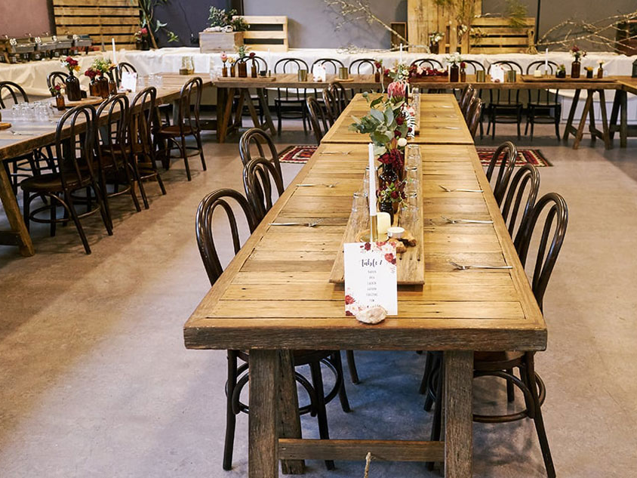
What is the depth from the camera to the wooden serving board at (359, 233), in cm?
201.0
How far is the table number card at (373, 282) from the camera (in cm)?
163.5
